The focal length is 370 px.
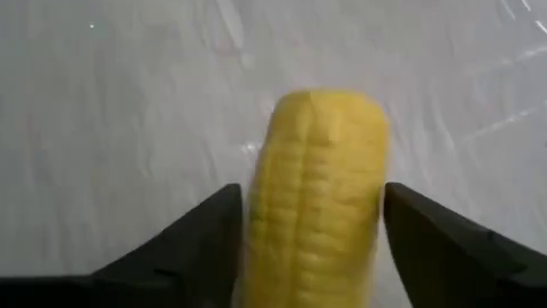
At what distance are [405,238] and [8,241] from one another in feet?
0.425

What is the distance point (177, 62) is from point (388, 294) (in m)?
0.123

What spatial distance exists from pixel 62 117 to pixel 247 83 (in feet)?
0.240

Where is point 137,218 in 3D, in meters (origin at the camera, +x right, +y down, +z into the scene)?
(-0.049, 0.023, 0.137)

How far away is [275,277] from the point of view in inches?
3.98

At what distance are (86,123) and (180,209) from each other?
50 mm

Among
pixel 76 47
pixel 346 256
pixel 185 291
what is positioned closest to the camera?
pixel 185 291

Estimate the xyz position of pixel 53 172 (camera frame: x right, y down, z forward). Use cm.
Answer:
(-8.1, 0.7, 13.8)

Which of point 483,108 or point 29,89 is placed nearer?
point 29,89

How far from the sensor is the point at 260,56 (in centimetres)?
16.0

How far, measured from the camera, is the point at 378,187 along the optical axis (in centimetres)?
11.1

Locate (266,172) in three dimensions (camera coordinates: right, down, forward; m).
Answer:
(-0.002, 0.005, 0.110)

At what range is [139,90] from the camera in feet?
0.493

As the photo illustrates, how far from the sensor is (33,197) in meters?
0.135

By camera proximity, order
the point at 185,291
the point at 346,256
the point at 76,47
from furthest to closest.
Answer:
the point at 76,47 → the point at 346,256 → the point at 185,291

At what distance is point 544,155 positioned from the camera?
0.162 metres

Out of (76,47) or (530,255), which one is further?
(76,47)

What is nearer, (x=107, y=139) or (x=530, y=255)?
(x=530, y=255)

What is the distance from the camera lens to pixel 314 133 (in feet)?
0.350

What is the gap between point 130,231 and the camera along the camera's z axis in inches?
5.34

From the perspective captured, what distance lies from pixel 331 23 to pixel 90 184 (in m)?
0.121

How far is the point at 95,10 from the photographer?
158mm

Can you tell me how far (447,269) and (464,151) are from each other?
0.327 feet
